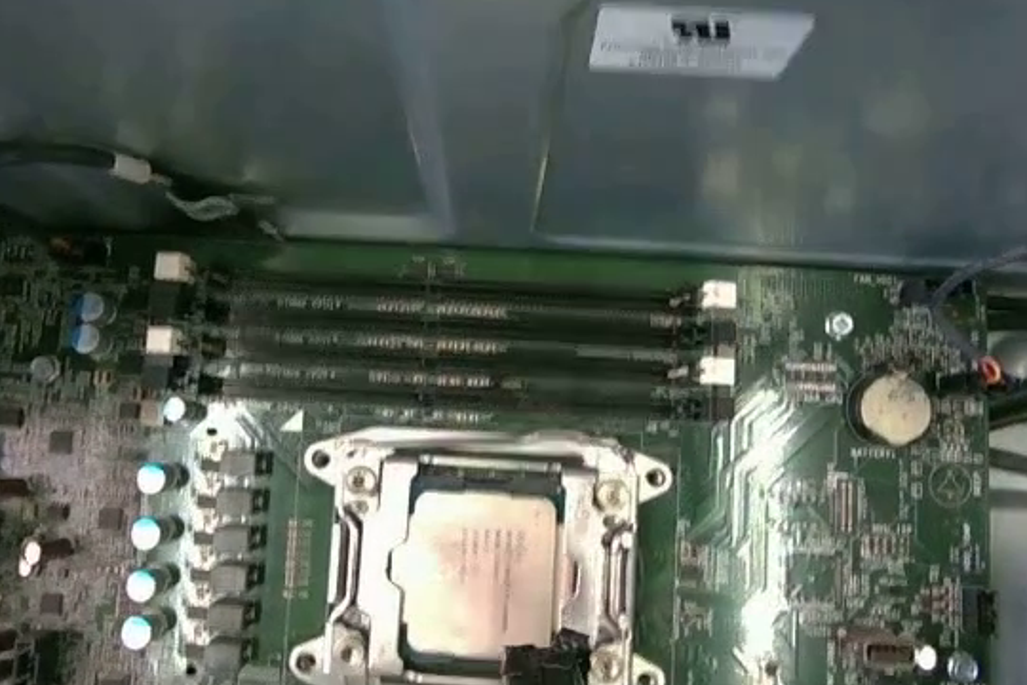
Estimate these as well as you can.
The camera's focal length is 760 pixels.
Prompt: is the coin battery at <889, 408> over 1 centimeter wide
Response: Yes.

Prompt: If I drew a straight line from the metal-framed socket at <347, 543> to the cpu at <476, 566>, how long would it be in centimeters? A rough figure will do.
Response: ~4 centimeters.

Prompt: The coin battery at <889, 408> — depth in centimeters? A rough figure will do.
Response: ~21 centimeters.

